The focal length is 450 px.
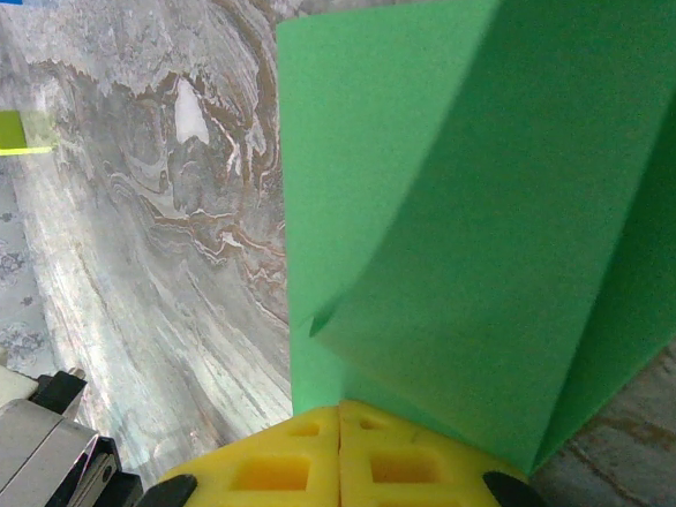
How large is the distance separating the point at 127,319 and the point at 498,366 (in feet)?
0.714

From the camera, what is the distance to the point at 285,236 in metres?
0.100

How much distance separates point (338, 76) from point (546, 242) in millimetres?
43

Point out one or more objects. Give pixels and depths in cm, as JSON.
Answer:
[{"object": "paper", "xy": [474, 209], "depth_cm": 6.1}]

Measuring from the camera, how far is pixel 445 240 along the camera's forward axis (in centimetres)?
6.5

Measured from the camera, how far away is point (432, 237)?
0.221ft

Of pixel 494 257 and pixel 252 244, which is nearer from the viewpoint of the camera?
pixel 494 257

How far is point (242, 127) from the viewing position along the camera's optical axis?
0.345 feet

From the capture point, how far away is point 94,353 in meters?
0.345

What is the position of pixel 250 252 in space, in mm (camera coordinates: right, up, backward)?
(-22, 0, -115)

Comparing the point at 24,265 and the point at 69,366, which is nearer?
the point at 69,366

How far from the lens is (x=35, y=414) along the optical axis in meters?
0.110

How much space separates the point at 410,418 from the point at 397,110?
5.3cm

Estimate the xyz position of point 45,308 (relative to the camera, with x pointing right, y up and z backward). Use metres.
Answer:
(-0.374, -0.070, -0.571)

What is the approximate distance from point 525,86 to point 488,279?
2.5 centimetres

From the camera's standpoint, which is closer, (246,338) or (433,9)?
(433,9)

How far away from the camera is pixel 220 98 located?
0.362 feet

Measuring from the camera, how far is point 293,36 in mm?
82
